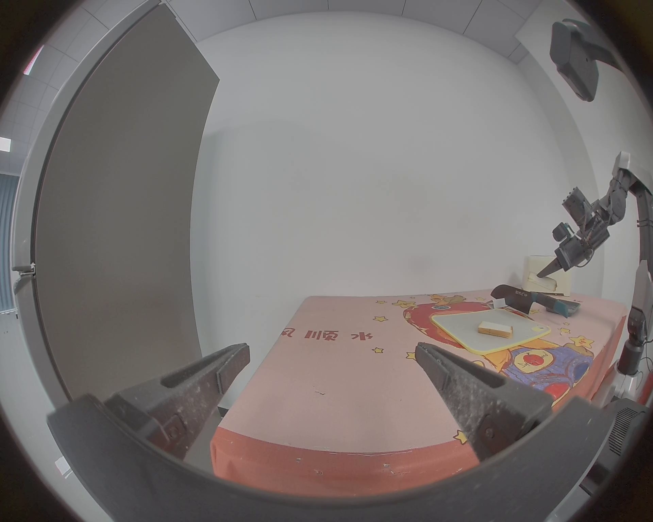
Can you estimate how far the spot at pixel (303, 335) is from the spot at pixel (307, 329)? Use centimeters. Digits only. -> 3.1
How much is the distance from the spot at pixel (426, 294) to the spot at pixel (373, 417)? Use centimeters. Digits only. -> 64.1
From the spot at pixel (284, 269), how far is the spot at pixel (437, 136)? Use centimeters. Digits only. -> 92.1
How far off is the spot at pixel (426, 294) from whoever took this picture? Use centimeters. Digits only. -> 67.7
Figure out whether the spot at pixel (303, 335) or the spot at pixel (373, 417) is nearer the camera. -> spot at pixel (373, 417)
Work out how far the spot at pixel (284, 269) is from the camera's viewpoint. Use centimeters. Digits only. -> 69.7
